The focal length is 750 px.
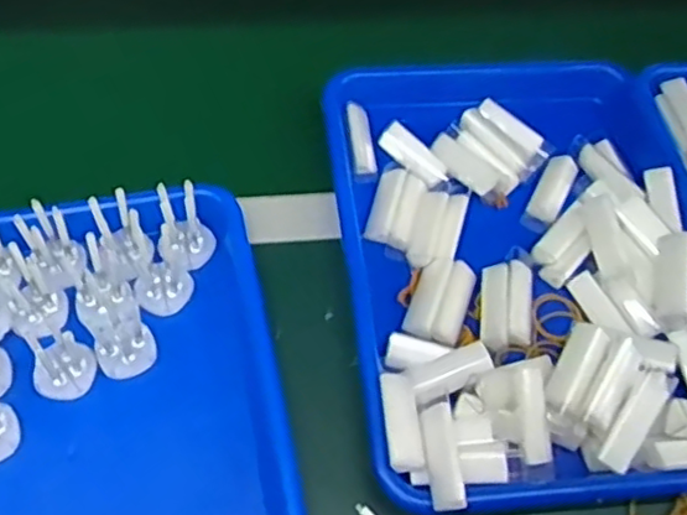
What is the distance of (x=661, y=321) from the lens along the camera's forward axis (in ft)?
1.67

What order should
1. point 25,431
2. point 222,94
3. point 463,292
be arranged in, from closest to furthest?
point 25,431 < point 463,292 < point 222,94

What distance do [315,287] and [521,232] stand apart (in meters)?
0.15

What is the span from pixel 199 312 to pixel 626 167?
33.3 cm

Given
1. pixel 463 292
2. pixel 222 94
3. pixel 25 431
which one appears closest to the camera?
pixel 25 431

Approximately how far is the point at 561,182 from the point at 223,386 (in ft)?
0.95

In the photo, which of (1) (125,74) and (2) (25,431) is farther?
(1) (125,74)

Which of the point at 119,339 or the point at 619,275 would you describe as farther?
the point at 619,275

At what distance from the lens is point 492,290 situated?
0.50 m

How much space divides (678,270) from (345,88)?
0.26 metres

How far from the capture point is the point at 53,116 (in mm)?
701

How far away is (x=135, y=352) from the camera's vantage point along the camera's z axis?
1.521 feet

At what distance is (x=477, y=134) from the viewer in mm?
557

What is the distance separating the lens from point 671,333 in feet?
1.65

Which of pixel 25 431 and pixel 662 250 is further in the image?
pixel 662 250

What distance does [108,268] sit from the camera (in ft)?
1.56

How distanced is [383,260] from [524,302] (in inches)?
3.84

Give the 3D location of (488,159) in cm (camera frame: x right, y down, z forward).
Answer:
(10.4, -7.1, 55.0)

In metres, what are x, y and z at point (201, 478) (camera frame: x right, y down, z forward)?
(-0.084, 0.130, 0.440)

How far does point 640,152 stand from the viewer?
577mm

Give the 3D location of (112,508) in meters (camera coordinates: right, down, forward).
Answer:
(-0.135, 0.147, 0.435)

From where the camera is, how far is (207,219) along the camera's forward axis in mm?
515

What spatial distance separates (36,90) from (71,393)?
0.37 metres
